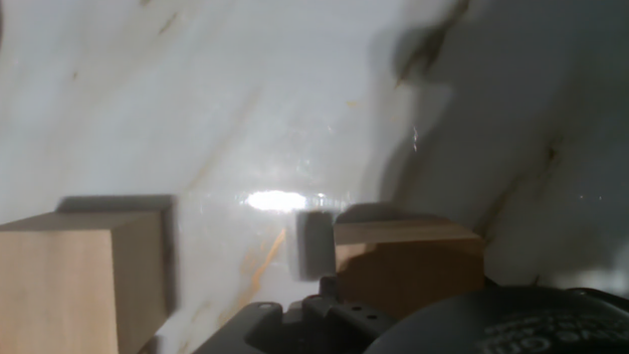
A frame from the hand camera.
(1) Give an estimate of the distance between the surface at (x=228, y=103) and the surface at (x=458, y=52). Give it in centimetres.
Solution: approx 11.9 cm
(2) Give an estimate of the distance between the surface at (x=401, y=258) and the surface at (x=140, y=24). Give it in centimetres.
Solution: approx 17.4 cm
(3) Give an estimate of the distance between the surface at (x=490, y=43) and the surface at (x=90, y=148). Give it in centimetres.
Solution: approx 21.2 cm
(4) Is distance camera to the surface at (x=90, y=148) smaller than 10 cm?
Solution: No
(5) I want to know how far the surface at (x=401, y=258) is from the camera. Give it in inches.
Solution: About 6.6 in.
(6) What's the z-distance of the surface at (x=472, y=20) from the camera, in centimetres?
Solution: Close to 22.7 cm.
